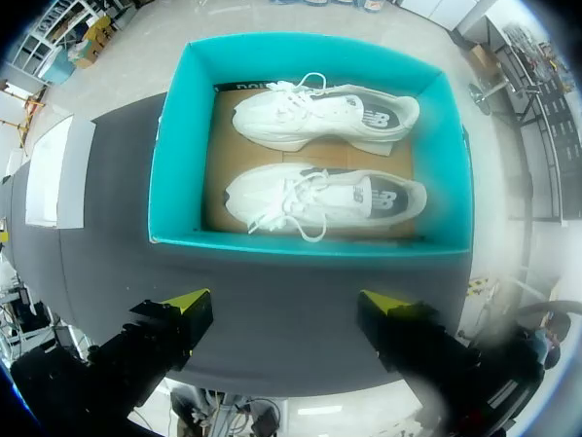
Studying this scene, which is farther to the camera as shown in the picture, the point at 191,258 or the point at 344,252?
the point at 191,258

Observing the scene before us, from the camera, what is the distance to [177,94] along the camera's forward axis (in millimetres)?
202

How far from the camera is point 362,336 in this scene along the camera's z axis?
0.354 meters

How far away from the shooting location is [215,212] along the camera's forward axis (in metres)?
0.335

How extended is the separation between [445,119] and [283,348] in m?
0.504

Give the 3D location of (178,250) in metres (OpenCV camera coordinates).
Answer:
(-0.212, 0.060, 0.343)

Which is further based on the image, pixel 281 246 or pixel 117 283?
pixel 117 283

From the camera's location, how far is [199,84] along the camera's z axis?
0.823ft

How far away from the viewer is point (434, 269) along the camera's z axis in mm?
356

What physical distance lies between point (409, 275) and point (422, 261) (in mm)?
43

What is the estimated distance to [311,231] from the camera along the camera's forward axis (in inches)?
10.86

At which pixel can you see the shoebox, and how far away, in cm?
[178,111], 21.5 cm

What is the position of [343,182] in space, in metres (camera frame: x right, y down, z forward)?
(0.065, -0.045, 0.248)

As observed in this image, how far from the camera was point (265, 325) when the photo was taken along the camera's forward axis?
13.73 inches

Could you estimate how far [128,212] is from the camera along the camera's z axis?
1.114ft

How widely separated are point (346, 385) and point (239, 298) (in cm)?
34.1

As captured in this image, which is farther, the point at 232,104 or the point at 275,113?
the point at 232,104

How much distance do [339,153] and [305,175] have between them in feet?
0.370
